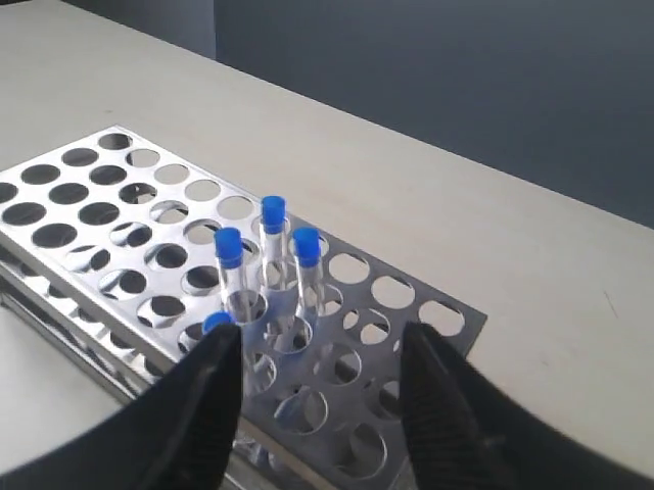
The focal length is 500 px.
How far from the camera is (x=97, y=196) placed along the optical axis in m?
0.290

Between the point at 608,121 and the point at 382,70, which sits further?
the point at 382,70

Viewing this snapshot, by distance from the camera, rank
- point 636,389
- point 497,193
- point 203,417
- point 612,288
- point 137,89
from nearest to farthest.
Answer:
point 203,417, point 636,389, point 612,288, point 497,193, point 137,89

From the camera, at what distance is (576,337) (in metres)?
0.359

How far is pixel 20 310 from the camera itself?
0.317 m

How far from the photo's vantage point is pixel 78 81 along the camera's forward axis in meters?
0.604

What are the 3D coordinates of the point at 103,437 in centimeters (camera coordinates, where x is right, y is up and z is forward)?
(-3.1, -3.0, 7.0)

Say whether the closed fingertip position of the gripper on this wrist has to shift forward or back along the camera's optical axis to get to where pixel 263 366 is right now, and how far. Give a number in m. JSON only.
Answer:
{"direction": "forward", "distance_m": 0.095}

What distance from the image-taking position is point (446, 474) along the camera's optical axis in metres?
0.086

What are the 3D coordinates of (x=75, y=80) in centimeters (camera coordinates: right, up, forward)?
(-29.8, 17.1, 60.5)

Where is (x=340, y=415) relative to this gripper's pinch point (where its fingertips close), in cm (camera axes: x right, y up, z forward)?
(0.6, -4.4, 7.9)

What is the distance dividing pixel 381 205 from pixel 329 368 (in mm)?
266

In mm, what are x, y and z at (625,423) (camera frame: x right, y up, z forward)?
(181, -121, 307)

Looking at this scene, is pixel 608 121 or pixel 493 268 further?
pixel 608 121

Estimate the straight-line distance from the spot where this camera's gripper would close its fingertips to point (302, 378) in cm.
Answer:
9.7

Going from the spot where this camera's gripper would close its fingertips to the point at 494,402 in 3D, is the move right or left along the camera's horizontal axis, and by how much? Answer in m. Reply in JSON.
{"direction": "right", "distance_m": 0.028}

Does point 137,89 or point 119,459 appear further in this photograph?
point 137,89

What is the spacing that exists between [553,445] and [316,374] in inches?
5.93

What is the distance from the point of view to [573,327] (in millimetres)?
367

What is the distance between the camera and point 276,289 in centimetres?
24.7

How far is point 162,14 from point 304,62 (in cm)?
44.0

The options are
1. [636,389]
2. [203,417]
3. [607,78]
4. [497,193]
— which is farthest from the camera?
[607,78]

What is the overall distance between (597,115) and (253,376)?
2.223 ft

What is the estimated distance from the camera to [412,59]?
85.1 cm

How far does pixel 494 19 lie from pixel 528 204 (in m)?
0.378

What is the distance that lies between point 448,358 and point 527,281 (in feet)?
1.097

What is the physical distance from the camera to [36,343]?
0.312 metres
